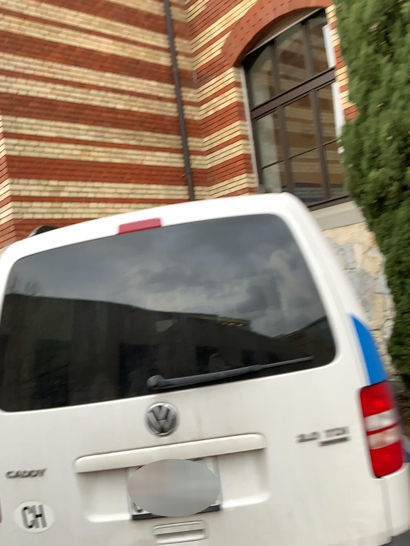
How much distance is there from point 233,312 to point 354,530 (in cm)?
82

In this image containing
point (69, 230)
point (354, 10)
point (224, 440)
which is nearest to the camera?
point (224, 440)

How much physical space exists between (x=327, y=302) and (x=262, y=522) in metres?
0.76

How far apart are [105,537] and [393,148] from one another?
325 cm

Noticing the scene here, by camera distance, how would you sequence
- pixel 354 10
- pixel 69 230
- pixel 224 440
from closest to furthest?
pixel 224 440 < pixel 69 230 < pixel 354 10

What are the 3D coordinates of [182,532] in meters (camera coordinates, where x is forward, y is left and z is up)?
(1.68, 0.07, -0.86)

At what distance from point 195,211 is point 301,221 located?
1.29ft

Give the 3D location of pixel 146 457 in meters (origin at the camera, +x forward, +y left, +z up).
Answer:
(1.70, 0.20, -0.62)

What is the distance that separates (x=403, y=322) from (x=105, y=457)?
9.59ft

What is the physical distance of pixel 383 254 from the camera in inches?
158

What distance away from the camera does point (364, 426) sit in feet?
5.67

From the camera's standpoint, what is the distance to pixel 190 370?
1.72 m

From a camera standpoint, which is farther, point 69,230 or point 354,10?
point 354,10

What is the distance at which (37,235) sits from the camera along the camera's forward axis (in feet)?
6.52

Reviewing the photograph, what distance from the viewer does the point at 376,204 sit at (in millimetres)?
4053

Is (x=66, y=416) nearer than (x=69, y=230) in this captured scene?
Yes

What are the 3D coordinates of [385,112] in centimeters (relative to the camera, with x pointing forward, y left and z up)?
(381, -133, 118)

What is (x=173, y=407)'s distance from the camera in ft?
5.60

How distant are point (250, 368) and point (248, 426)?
189mm

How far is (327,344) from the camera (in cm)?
175

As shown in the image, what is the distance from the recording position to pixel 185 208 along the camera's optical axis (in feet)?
6.32

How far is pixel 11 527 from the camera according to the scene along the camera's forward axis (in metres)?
1.80

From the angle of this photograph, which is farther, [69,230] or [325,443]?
[69,230]
